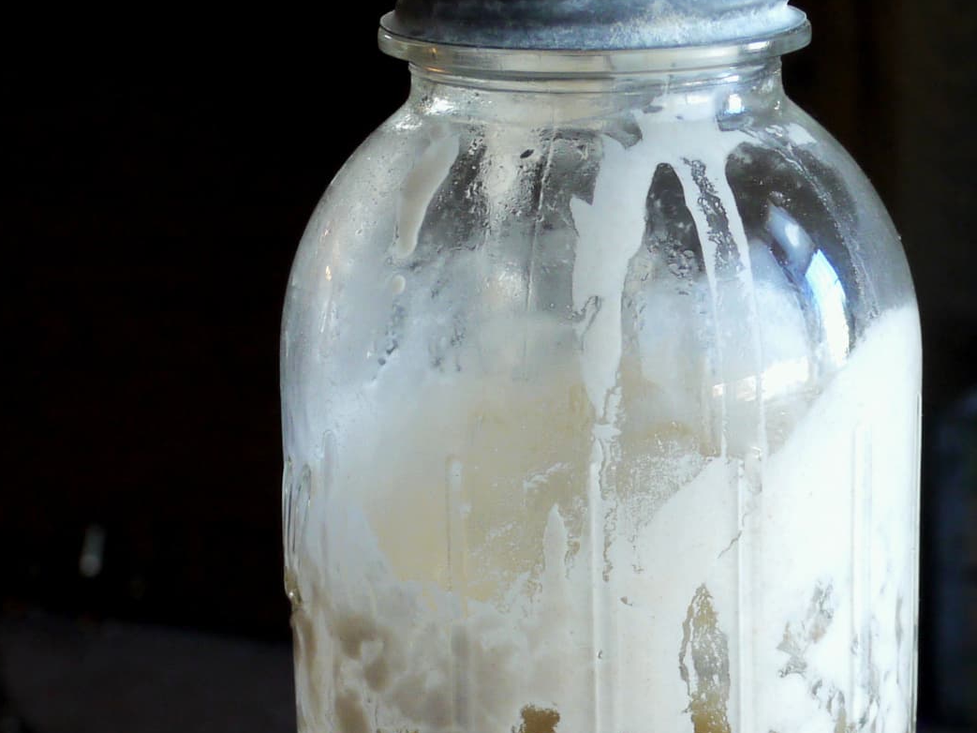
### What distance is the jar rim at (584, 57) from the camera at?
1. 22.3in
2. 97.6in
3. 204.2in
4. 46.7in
1

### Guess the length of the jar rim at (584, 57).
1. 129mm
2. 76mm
2

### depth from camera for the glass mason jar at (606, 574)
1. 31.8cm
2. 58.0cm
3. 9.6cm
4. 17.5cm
2

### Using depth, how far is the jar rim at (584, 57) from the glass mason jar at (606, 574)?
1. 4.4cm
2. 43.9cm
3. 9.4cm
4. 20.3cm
3

